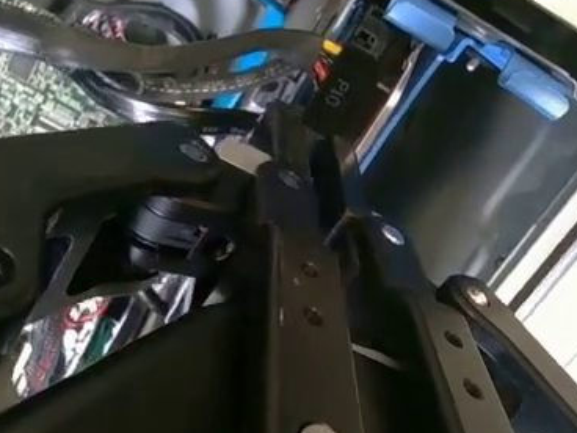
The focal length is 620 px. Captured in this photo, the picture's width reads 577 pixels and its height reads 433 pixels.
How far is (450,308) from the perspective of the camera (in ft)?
0.342

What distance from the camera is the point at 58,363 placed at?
0.283 meters

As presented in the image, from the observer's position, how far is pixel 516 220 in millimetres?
172

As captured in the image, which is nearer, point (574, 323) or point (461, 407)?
point (461, 407)

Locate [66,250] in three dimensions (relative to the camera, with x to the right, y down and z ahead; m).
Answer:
(-0.033, 0.005, 0.093)

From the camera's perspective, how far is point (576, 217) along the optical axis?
0.499 feet

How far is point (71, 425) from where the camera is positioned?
65 mm

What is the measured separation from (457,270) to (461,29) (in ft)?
0.249

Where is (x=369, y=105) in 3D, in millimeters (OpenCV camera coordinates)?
(21, -29, 161)

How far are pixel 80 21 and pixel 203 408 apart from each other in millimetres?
245

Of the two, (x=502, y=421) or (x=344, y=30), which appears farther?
(x=344, y=30)

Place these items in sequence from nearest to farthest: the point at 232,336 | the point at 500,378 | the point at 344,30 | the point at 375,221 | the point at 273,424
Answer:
1. the point at 273,424
2. the point at 232,336
3. the point at 500,378
4. the point at 375,221
5. the point at 344,30

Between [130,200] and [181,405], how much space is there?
0.122 ft

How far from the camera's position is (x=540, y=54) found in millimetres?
147

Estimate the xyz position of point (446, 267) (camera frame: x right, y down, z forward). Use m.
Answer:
(0.049, 0.016, 0.197)

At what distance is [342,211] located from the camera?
0.130m

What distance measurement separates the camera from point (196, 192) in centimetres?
10.7

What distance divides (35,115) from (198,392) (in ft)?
0.849

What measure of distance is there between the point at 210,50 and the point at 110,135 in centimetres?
5.1

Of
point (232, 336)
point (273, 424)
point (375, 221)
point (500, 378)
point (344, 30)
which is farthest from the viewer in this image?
point (344, 30)

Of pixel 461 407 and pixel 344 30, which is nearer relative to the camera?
pixel 461 407

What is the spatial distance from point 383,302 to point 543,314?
265 millimetres

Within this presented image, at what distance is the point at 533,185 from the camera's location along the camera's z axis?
0.171 metres
